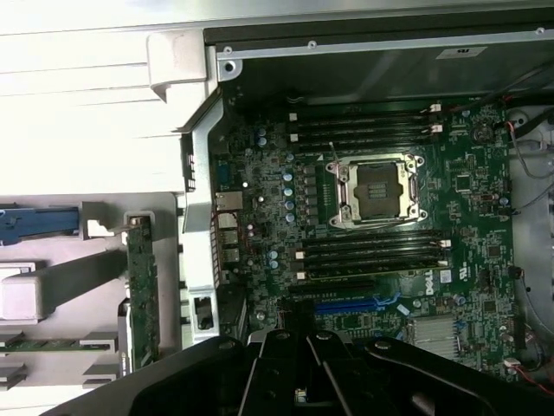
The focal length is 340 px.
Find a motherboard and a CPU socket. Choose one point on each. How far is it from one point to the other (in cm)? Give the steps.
Motherboard: pixel (366, 212), depth ≈ 34.8 cm
CPU socket: pixel (376, 184), depth ≈ 34.8 cm
Difference in the image plane ≈ 3.1 cm
Depth difference = 34.8 − 34.8 = 0.0 cm
Straight-line distance = √(difference in the image plane² + depth difference²) = √(3.1² + 0.0²) = 3.1 cm
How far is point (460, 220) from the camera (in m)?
0.35
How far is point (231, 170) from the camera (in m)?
0.35
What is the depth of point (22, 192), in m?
0.37
